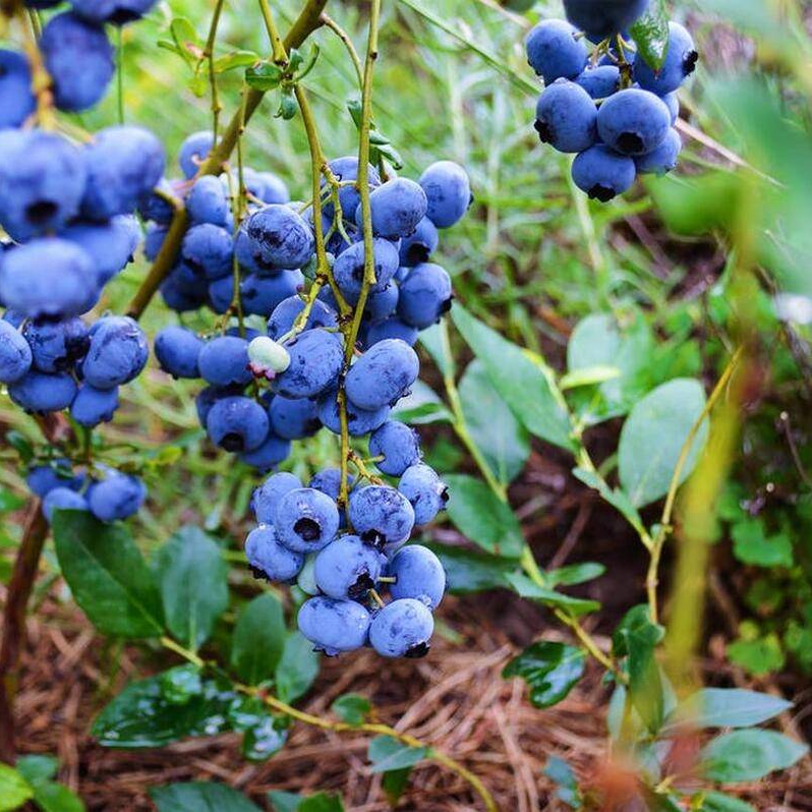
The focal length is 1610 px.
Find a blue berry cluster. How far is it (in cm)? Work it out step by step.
Position in the image: (300, 304)
Opposite edges: (197, 399), (457, 165)
Size in the image = √((457 - 197)² + (399 - 165)²) = 350 px
Physical size ≈ 7.7 cm
Distance = focal length × physical size / size in the image = 1610 × 7.7 / 350 = 35.4 cm
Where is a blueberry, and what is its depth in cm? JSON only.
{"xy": [30, 181], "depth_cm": 25.1}
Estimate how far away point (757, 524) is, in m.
0.553
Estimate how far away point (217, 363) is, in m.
0.372
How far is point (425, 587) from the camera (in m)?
0.328
